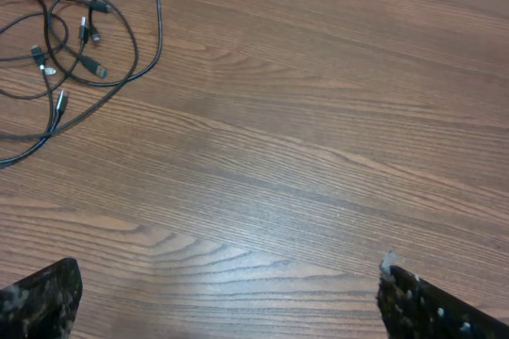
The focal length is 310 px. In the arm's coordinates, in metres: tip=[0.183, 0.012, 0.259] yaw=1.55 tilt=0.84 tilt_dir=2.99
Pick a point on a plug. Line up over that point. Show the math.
Plug: at (90, 64)
Going straight down, the gripper lands at: (199, 287)
Gap right in the image ≈ -0.165 m
Gap up in the image ≈ 0.287 m
Image right, in the arm's axes = (cos(yaw), sin(yaw)) = (cos(1.55), sin(1.55)) = (0.021, 1.000)
Image up, in the arm's axes = (-sin(yaw), cos(yaw)) = (-1.000, 0.021)
Move = gap right × image right + gap up × image up = -0.165 × (0.021, 1.000) + 0.287 × (-1.000, 0.021) = (-0.290, -0.159) m
Goal = tip + move = (0.183, 0.012) + (-0.290, -0.159) = (-0.107, -0.147) m
Distance to move = √((-0.290)² + (-0.159)²) = 0.331 m
Lined up already (within 0.02 m)? 0.331 ≥ 0.02, so no
